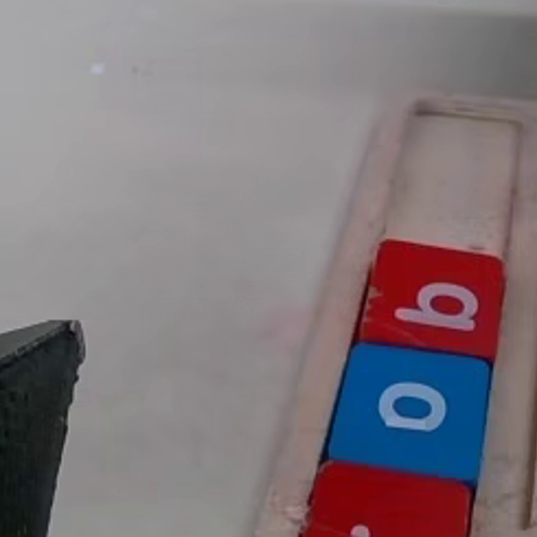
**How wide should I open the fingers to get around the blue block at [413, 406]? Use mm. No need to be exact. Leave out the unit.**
29

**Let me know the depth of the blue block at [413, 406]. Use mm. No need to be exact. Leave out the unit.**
178

